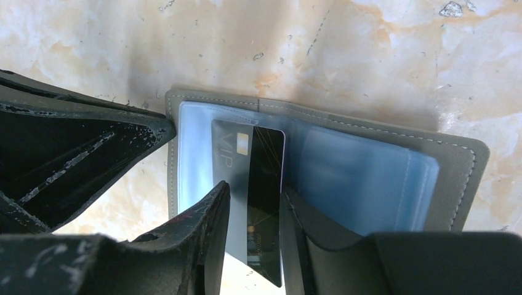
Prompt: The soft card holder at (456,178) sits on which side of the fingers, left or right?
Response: Right, that's it.

